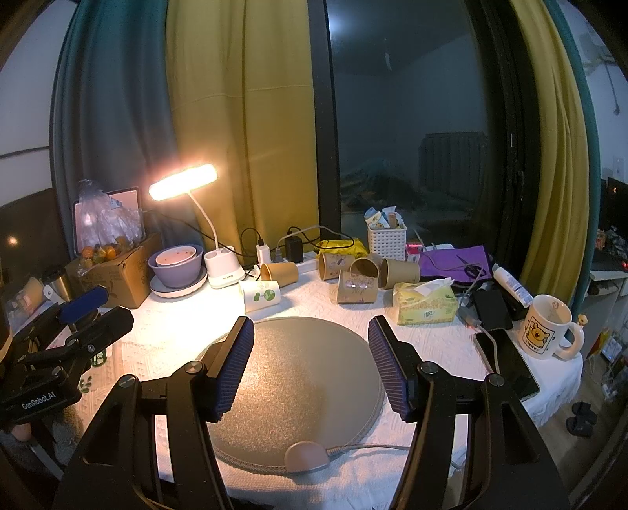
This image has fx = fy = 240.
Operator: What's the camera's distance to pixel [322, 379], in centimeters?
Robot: 32.8
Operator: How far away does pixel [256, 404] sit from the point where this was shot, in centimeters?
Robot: 28.8
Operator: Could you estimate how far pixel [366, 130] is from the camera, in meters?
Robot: 0.656
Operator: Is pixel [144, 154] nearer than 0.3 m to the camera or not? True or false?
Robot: False.
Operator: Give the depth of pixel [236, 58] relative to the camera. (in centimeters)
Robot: 44.0
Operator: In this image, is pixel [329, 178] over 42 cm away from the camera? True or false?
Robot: True.
